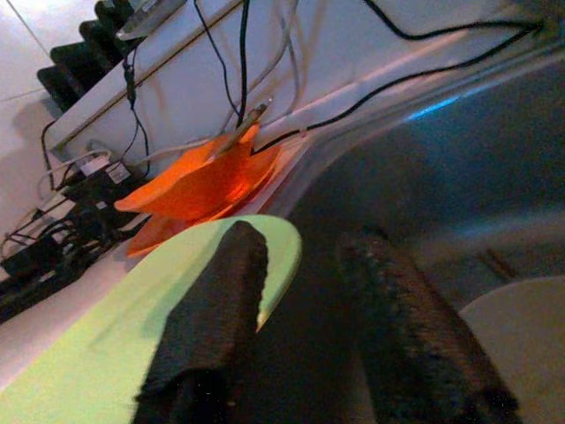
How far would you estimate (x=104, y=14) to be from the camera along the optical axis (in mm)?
604

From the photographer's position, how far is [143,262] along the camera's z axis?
328 millimetres

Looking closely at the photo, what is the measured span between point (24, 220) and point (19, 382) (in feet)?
1.976

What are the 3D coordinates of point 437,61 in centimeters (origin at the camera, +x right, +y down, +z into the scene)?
(18.1, -17.2, 40.5)

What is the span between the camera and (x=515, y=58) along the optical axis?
0.328 metres

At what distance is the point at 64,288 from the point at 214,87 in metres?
0.366

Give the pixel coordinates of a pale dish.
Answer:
(520, 327)

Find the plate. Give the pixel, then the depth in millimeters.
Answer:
(105, 354), 238 millimeters

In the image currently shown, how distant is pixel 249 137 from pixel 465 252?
0.272 meters

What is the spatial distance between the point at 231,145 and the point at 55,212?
1.527ft

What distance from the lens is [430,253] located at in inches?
15.81

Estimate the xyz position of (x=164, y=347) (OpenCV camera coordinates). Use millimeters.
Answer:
(-21, 24, 62)

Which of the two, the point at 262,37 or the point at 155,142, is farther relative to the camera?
the point at 155,142

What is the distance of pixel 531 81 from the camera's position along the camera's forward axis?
0.315 m

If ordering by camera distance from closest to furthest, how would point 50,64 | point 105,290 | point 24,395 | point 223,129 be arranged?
point 24,395, point 105,290, point 223,129, point 50,64

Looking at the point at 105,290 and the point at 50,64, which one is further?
the point at 50,64

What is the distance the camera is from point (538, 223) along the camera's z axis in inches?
14.37

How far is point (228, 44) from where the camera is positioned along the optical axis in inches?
19.27

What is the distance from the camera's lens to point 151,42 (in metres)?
0.531
